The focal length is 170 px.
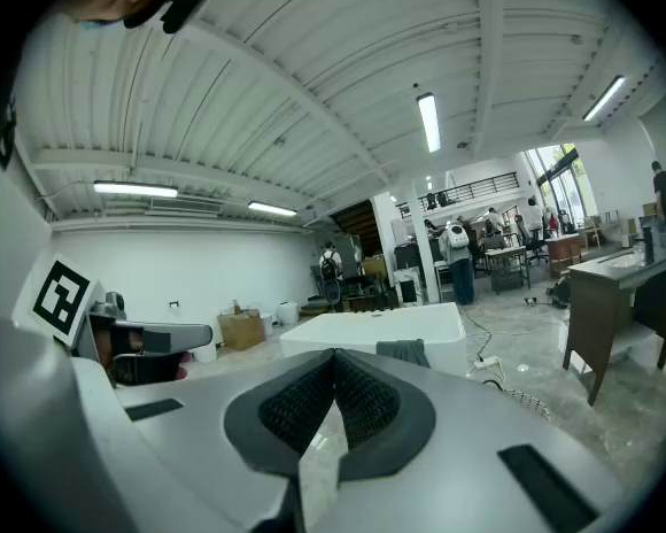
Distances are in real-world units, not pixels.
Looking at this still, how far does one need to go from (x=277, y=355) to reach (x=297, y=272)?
10.384ft

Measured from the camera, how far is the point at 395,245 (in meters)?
4.757

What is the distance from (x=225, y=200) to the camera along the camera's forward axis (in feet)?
9.688

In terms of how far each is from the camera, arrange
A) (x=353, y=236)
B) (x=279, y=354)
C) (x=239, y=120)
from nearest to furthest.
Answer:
(x=239, y=120) → (x=279, y=354) → (x=353, y=236)

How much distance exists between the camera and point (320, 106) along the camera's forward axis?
148.3 centimetres

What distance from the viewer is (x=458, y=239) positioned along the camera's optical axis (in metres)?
2.394

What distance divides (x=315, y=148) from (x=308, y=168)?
0.505 meters

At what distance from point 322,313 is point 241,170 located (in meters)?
3.610

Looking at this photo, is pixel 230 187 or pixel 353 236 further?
pixel 353 236

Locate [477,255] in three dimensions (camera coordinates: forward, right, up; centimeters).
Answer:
(307.1, 309.0, 23.9)

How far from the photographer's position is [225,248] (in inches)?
145.56

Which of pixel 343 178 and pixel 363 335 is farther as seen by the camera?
pixel 343 178

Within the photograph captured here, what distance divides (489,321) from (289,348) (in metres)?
2.440

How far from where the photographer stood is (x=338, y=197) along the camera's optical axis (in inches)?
168.42

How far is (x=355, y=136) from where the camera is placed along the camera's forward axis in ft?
7.147

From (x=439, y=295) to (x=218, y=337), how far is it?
4672mm

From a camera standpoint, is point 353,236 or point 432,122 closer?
point 432,122

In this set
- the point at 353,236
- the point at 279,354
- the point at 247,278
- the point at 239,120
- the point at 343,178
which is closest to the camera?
the point at 239,120

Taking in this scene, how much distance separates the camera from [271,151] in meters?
2.145

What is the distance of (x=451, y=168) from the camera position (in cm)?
289.2

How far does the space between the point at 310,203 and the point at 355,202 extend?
1.113m

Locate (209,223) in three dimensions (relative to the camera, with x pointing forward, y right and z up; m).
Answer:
(3.146, -2.578, 0.900)

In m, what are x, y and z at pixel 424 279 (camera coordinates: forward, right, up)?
(3.559, 2.020, -0.292)
